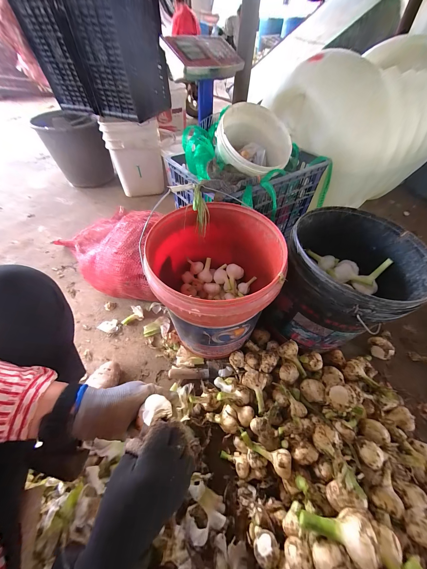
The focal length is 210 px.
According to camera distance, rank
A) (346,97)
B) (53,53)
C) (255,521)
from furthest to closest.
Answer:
(53,53), (346,97), (255,521)

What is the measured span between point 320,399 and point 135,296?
61.2 cm

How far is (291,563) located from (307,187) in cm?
93.1

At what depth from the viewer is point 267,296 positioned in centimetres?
38.5

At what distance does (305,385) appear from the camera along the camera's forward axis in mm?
533

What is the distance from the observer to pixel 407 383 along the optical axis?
662mm

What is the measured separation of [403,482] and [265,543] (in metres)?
0.30

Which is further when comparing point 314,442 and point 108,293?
point 108,293

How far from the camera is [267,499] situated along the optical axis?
45.4 cm

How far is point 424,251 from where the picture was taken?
45.9 cm

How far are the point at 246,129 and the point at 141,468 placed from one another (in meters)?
0.82

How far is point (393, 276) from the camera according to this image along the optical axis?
0.52 m

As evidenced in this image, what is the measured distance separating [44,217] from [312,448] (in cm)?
146.4

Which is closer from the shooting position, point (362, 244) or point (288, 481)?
point (288, 481)

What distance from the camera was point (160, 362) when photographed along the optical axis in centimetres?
64.7

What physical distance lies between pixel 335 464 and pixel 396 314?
0.31 m

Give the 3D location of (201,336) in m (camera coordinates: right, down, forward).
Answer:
(-0.030, 0.126, 0.500)

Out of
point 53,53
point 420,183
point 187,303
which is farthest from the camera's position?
point 420,183

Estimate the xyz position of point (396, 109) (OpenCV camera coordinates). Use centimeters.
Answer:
(60.1, -57.4, 67.5)

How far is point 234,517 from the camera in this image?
44.6cm

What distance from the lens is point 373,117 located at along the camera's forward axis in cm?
69.5

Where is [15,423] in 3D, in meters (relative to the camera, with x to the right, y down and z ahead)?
(-0.236, 0.166, 0.245)
